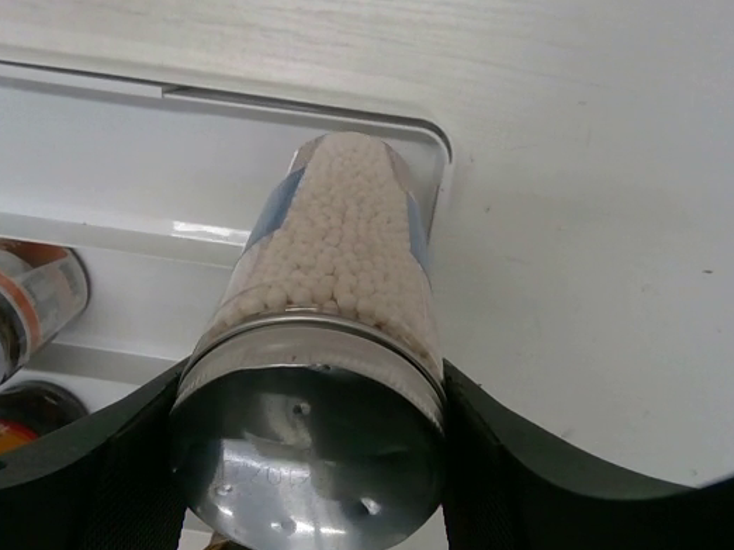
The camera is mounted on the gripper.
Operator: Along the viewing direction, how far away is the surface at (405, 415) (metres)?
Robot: About 0.100 m
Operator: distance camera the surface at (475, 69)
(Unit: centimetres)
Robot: About 27.8 cm
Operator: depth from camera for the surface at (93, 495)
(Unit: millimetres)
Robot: About 80 mm
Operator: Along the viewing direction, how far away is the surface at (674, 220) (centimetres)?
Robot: About 30.2 cm
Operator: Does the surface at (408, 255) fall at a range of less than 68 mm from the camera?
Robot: No
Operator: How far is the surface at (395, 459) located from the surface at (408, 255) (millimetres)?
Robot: About 62 mm
